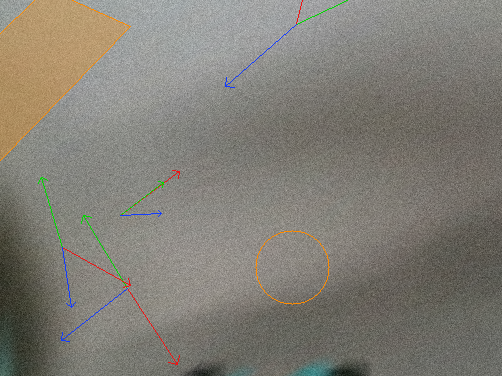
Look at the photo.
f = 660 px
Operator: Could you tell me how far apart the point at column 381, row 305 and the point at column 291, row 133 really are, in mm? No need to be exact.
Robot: 60 mm
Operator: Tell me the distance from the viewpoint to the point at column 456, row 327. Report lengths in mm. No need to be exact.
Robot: 202 mm
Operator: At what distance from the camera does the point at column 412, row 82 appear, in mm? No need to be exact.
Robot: 184 mm
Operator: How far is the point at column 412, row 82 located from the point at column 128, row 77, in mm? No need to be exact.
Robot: 81 mm
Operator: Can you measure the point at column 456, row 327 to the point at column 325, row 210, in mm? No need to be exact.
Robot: 55 mm
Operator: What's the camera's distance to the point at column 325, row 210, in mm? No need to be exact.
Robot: 196 mm
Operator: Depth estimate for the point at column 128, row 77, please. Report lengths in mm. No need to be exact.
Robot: 192 mm
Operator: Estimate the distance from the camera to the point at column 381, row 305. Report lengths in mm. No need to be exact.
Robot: 202 mm
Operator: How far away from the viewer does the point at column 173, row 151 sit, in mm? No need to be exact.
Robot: 196 mm
